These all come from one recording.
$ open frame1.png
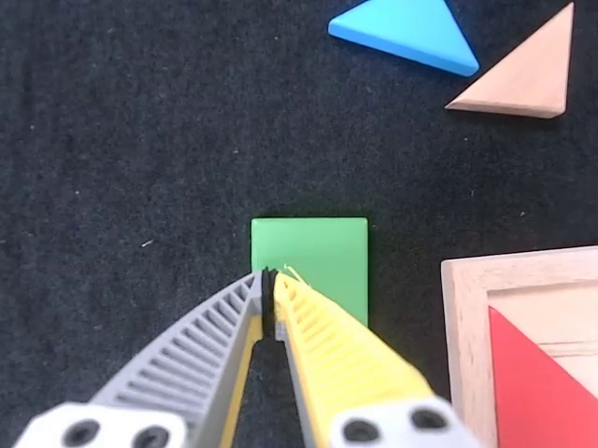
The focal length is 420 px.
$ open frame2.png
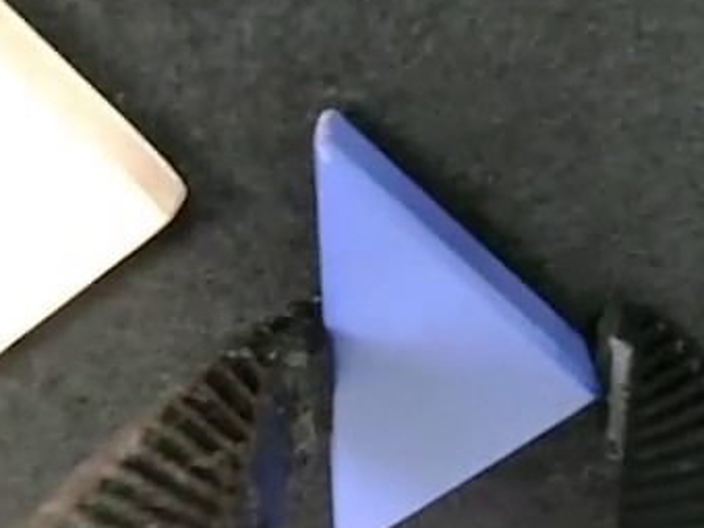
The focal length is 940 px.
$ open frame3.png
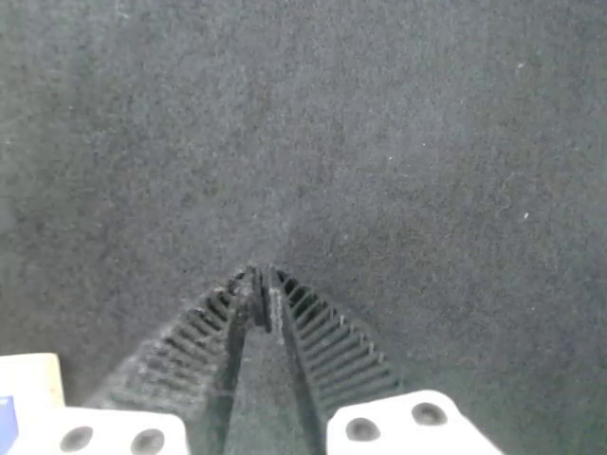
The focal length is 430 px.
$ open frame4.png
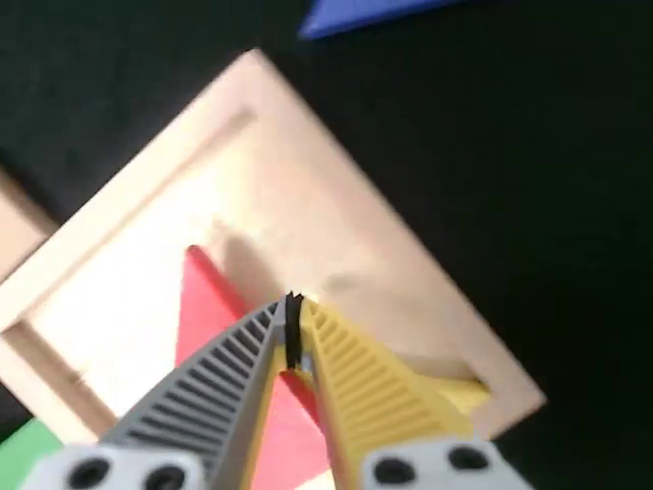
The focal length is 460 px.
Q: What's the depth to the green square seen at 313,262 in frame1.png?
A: 12.8 centimetres.
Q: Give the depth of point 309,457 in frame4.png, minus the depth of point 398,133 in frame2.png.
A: 2.1 centimetres.
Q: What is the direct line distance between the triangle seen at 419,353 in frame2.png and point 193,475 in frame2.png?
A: 3.5 centimetres.
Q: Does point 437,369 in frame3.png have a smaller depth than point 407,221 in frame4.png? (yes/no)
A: No.
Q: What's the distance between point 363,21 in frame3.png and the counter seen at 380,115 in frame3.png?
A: 2.9 centimetres.
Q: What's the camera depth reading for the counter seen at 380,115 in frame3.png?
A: 13.8 centimetres.
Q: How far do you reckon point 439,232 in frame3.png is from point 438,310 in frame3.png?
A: 2.6 centimetres.
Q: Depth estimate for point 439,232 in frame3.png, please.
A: 14.1 centimetres.
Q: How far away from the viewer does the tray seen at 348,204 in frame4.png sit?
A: 12.1 centimetres.
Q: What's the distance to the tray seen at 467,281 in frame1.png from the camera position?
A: 13.1 centimetres.
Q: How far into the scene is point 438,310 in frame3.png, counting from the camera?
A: 14.3 centimetres.
